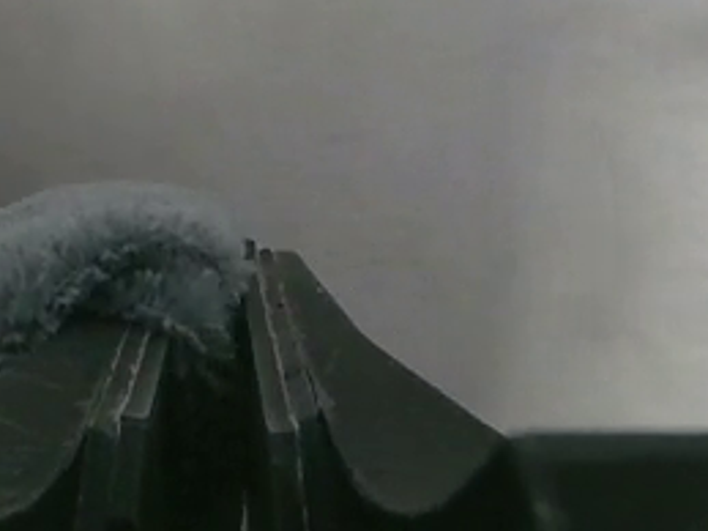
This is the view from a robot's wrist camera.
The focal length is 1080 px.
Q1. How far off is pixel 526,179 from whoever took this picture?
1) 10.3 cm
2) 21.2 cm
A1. 2)

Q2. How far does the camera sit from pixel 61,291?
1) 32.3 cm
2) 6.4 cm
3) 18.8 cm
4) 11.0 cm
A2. 4)

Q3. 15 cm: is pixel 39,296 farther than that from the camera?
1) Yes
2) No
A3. 2)

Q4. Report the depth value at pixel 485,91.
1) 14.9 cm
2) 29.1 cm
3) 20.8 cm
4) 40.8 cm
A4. 3)

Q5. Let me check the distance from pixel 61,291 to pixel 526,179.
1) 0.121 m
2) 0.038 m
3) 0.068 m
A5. 1)

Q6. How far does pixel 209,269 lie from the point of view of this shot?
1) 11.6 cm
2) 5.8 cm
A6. 1)

